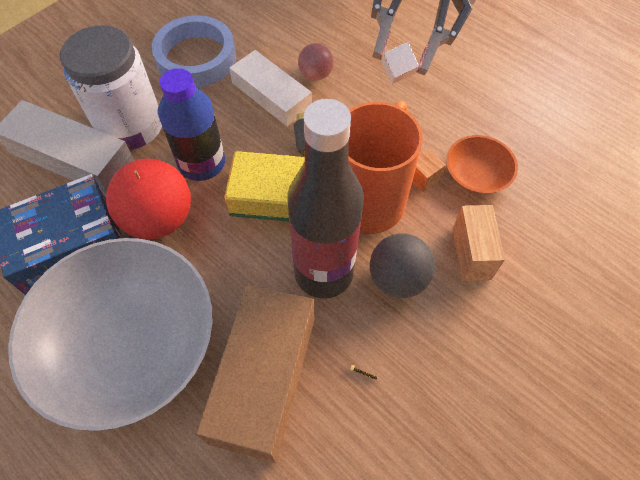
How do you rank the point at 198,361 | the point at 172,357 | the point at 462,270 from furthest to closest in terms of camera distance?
the point at 462,270, the point at 172,357, the point at 198,361

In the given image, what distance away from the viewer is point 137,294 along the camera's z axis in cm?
53.5

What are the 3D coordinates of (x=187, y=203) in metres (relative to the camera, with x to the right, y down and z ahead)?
(-0.131, -0.036, 0.545)

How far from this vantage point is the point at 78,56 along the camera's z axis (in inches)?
20.94

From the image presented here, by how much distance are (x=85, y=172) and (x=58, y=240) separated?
8.8cm

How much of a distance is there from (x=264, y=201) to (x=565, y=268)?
1.017ft

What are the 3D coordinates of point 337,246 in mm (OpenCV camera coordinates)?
(14, 5, 447)

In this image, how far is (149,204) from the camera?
1.684 feet

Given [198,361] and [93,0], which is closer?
[198,361]

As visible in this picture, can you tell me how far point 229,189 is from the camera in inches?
21.90

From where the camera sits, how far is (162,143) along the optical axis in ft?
2.064

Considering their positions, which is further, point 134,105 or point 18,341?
point 134,105

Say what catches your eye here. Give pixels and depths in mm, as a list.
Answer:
- bottle (190, 126): 528 mm

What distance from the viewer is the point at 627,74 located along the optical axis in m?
0.681

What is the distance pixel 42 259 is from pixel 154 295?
0.104 meters

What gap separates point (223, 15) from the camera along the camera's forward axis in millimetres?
729

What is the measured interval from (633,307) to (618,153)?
18.8 centimetres

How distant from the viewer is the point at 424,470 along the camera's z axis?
0.467 meters
